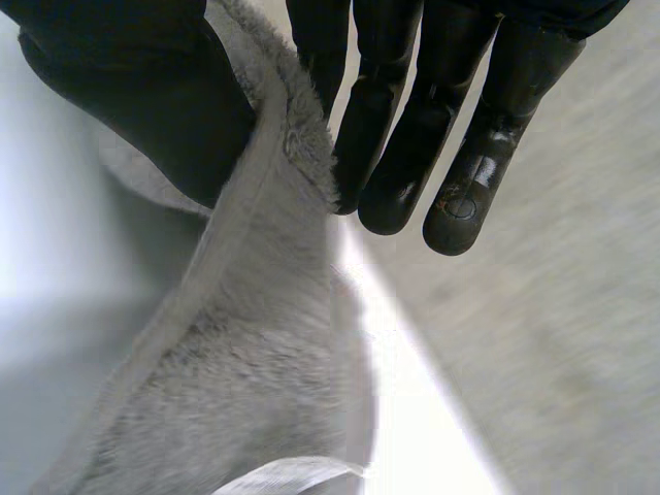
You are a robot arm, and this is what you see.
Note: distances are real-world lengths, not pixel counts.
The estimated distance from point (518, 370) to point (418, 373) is 13.6 centimeters.
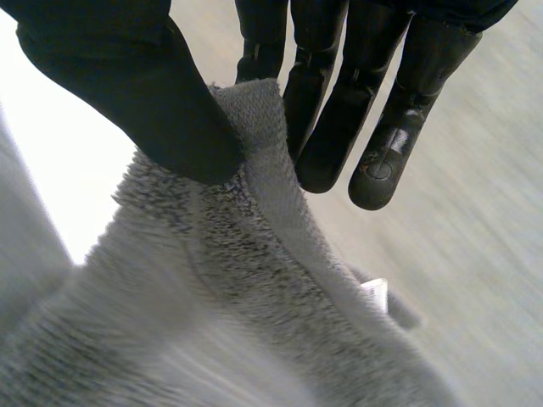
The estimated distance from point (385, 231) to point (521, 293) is 21.2 centimeters.
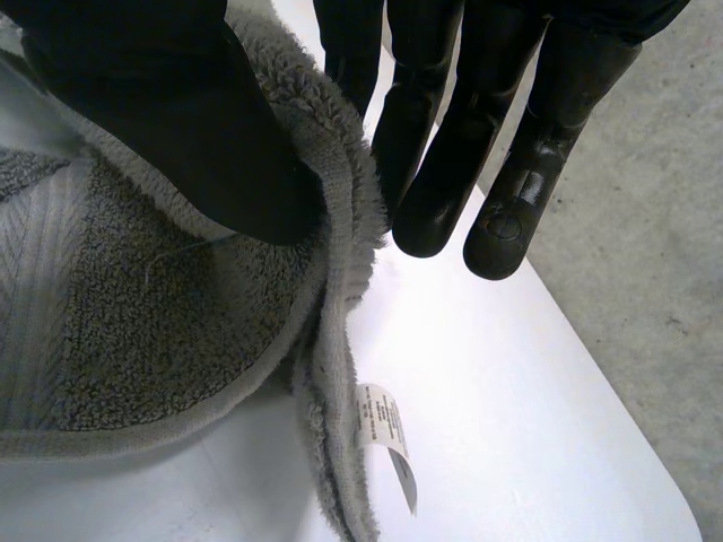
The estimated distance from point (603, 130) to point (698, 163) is 10.8 centimeters.
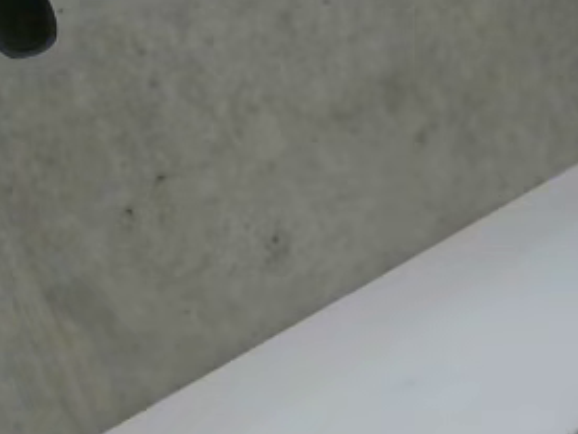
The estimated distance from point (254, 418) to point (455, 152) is 40.5 centimeters.
